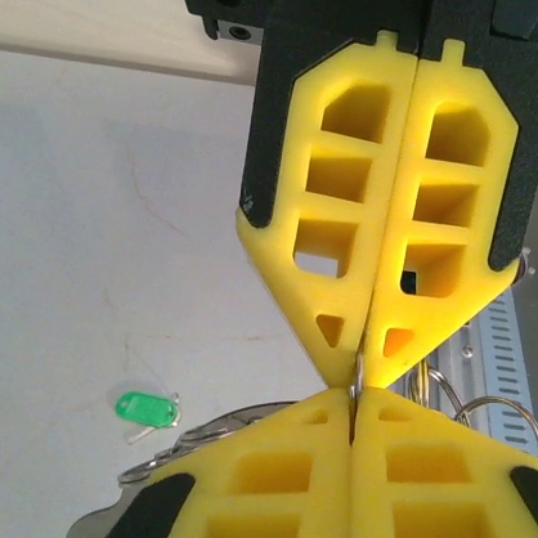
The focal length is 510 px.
* **the green key tag width:** 2.4 centimetres
* **est. length of the green key tag:** 5.1 centimetres
* **the green key tag distance from viewpoint:** 39.5 centimetres
